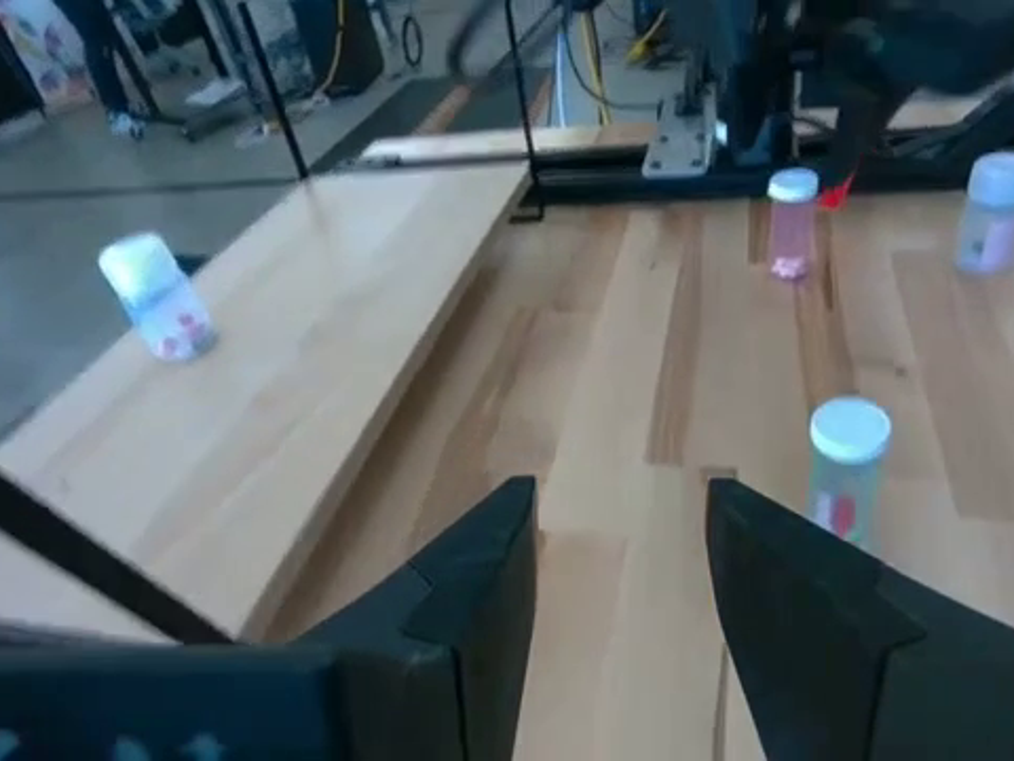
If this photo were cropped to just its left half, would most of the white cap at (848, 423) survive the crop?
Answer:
no
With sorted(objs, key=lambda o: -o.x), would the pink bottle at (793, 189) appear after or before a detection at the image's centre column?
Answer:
before
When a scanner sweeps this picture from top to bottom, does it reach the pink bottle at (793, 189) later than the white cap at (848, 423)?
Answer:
no
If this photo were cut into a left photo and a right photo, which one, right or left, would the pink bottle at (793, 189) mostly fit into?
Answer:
right
